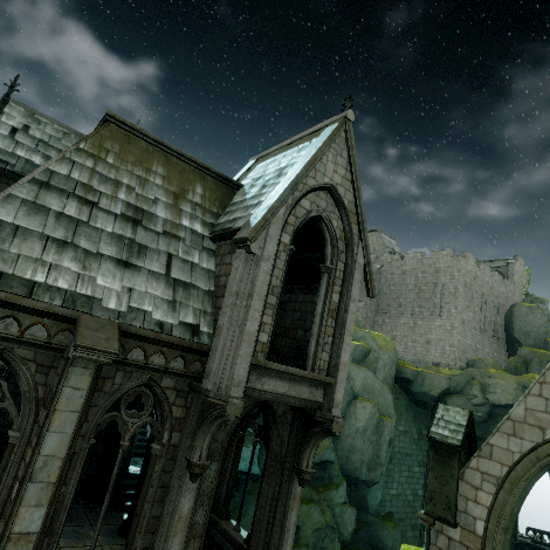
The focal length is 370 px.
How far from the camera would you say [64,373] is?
302 inches

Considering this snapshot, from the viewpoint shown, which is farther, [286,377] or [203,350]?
[286,377]

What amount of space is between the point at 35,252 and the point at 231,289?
15.4 feet

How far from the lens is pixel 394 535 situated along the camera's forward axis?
29.9 m

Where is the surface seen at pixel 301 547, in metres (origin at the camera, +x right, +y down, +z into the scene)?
(1.44, 16.27, 24.45)

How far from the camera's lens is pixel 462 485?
13.0m

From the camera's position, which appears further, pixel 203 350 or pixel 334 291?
pixel 334 291

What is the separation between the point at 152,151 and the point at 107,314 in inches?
235

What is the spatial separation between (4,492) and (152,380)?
3.45 meters

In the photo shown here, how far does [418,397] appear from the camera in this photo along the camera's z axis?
112ft

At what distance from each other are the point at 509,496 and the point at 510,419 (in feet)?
6.90

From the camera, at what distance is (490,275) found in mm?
44661

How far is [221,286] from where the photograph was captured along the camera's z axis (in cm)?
1078

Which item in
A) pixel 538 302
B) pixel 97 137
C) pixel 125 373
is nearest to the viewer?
pixel 125 373

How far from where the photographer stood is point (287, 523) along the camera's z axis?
453 inches

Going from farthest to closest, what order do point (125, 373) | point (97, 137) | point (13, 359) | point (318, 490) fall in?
point (318, 490), point (97, 137), point (125, 373), point (13, 359)

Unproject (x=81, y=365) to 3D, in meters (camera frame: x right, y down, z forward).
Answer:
(-4.10, 1.88, 7.77)

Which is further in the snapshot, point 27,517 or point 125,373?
point 125,373

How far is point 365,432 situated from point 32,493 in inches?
1020

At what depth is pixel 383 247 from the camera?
55181mm

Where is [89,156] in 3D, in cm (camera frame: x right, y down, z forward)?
(-525, -337, 992)

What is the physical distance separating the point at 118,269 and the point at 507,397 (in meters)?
33.1

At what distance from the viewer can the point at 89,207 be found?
9248 millimetres
